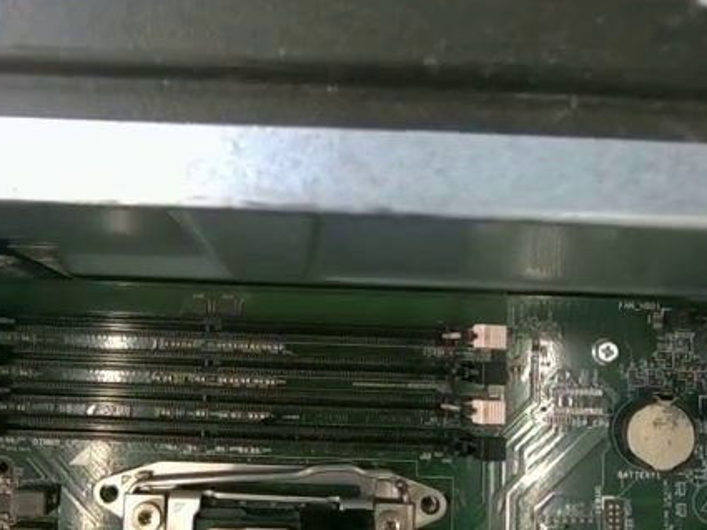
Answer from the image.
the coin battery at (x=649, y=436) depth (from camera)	197 mm.
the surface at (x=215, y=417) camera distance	190 mm.
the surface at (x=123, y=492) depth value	185 mm.
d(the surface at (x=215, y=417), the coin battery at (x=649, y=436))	126 mm.
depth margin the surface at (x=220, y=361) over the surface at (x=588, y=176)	139 mm.
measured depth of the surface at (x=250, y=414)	191 mm.
